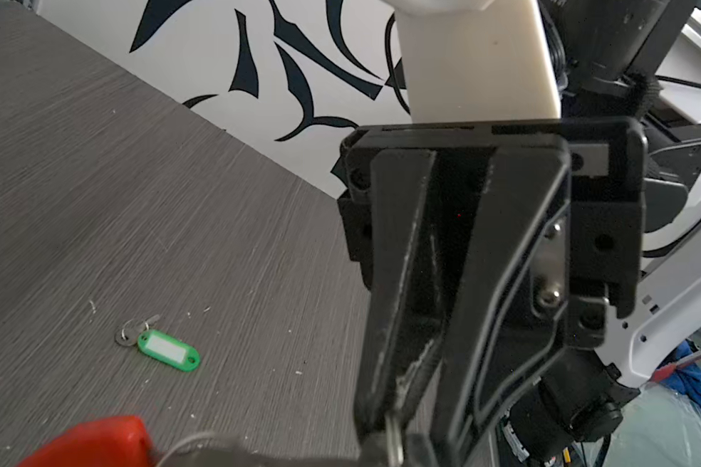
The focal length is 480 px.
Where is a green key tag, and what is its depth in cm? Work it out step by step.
Position in the image: (157, 345)
Edge pixels: (139, 336), (198, 364)
Span in the image = √((198 − 139)² + (364 − 336)²) = 65 px
Real span ≈ 5.0 cm
Depth = focal length × real span ÷ span in the image = 480 × 5.0 ÷ 65 = 36.9 cm
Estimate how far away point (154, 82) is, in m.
0.70
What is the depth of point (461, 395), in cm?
9.3
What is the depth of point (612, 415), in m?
0.45
